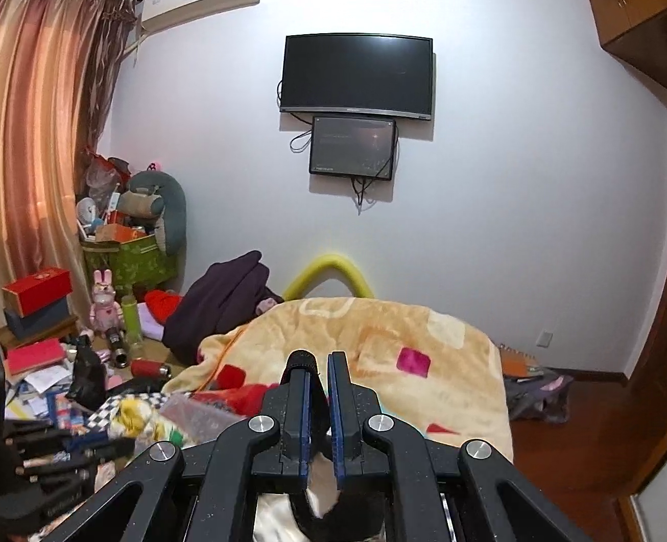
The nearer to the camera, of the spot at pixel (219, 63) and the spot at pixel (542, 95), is the spot at pixel (542, 95).
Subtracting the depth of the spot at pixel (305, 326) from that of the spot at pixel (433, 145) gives 0.53m.
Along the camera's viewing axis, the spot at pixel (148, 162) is 1.68m out.
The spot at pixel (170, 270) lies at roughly 1.70m from the camera.
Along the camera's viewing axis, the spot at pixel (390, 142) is 1.34m out.
